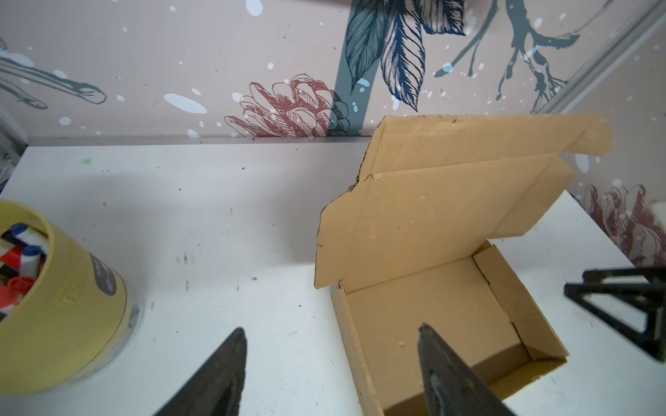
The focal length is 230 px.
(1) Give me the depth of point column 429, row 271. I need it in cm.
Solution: 39.6 cm
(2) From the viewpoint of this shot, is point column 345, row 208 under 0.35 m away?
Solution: Yes
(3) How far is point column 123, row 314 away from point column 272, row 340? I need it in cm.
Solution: 16.0 cm
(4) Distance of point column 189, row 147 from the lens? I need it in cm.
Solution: 43.1 cm
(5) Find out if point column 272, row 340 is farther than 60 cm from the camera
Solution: No
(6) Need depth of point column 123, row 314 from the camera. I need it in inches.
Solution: 9.5 in
